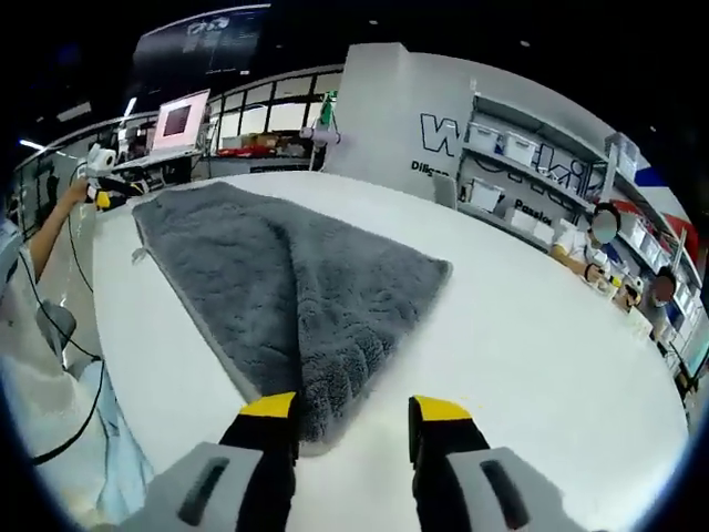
Which is farther away in this picture, the spot at (326, 422) or the spot at (517, 156)?
(a) the spot at (517, 156)
(b) the spot at (326, 422)
(a) the spot at (517, 156)
How far into the scene is the spot at (337, 143), counting from the camera?
(a) 232 cm
(b) 106 cm
(a) 232 cm
Tell me how far into the scene the spot at (370, 321) sits, measured from the camera.
(a) 10 cm
(b) 41 cm
(c) 20 cm
(d) 5 cm
(c) 20 cm
Estimate how far from the lens the spot at (338, 460) is.
(a) 5 cm
(b) 10 cm
(b) 10 cm
please estimate depth for the spot at (261, 100)
(a) 674 cm
(b) 346 cm
(b) 346 cm
Not the pixel distance, the real one: how far is the spot at (338, 460) from the spot at (370, 321)?
(a) 3 cm
(b) 6 cm
(c) 12 cm
(c) 12 cm
What's the straight distance from the spot at (299, 170) over to the spot at (517, 156)?
(a) 236 cm
(b) 360 cm
(a) 236 cm
